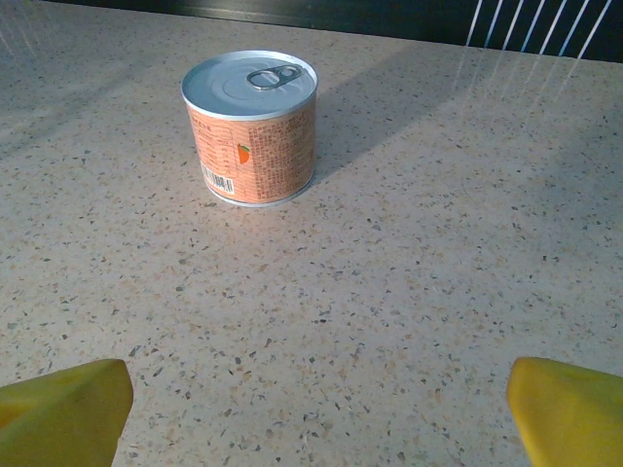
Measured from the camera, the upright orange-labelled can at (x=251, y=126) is 190 millimeters away.
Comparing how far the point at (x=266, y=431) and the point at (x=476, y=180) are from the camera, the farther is the point at (x=476, y=180).
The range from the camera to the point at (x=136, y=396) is 158 millimeters.
